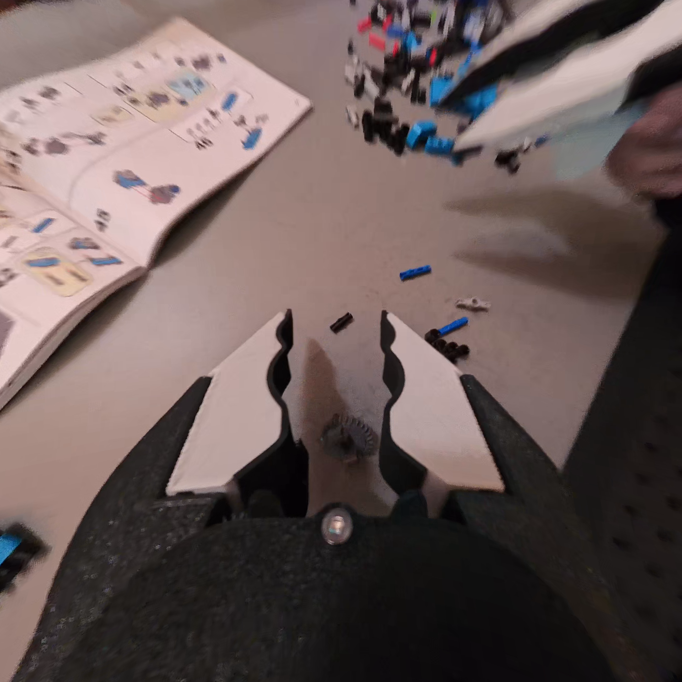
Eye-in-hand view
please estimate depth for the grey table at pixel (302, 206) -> 8.1 inches
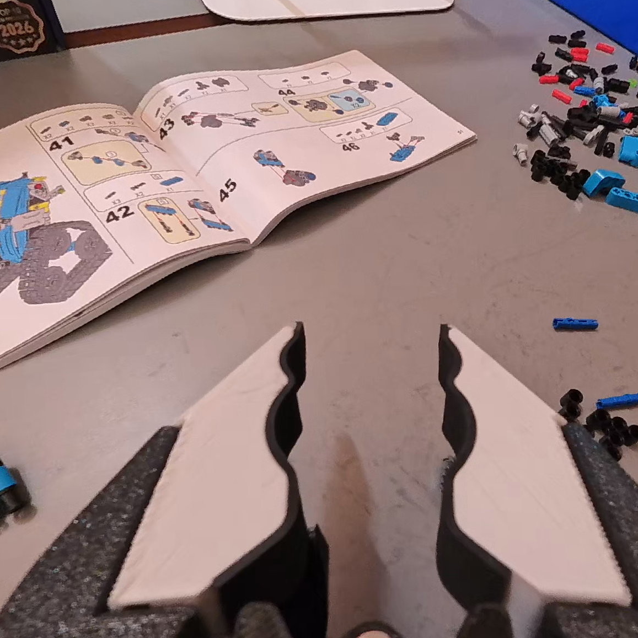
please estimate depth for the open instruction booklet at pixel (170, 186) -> 10.0 inches
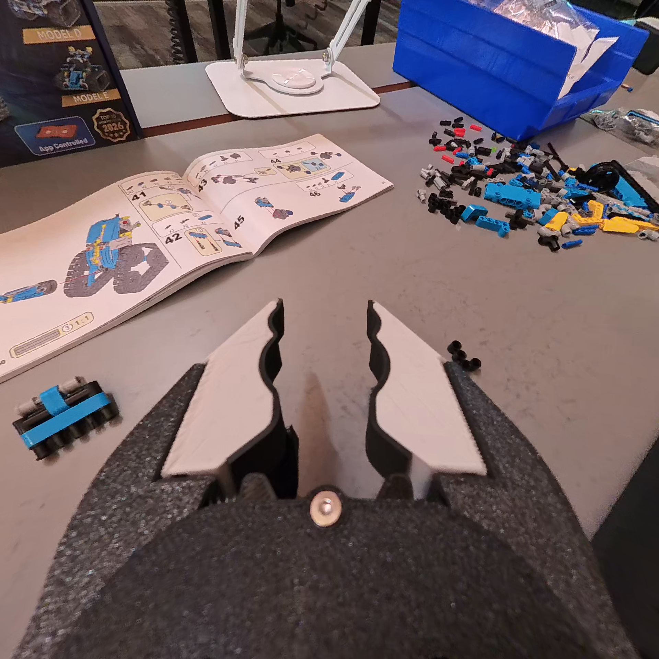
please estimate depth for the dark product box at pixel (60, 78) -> 9.2 inches
